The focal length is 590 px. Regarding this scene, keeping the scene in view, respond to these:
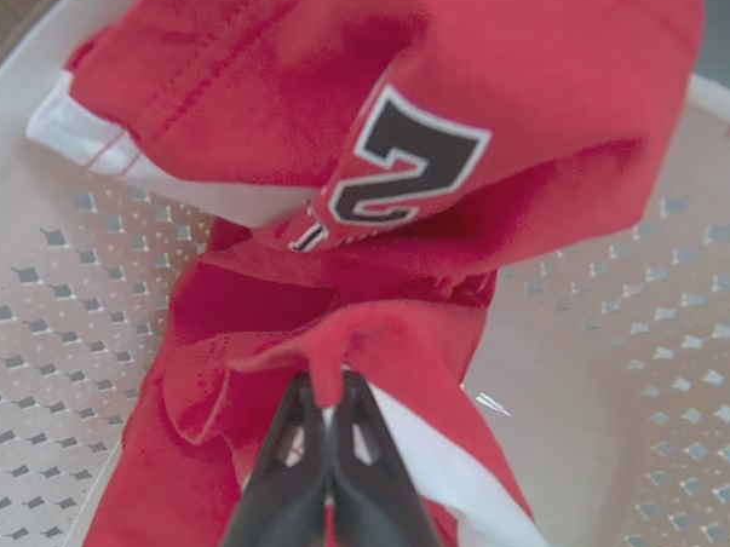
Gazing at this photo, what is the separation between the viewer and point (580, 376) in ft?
0.70

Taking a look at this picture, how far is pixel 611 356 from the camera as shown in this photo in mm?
201

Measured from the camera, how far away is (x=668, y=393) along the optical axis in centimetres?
18.6

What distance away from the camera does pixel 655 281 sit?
0.574 ft

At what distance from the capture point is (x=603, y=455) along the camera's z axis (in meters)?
0.21

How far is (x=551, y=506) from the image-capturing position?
216 millimetres

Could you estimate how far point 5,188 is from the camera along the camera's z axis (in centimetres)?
17.0
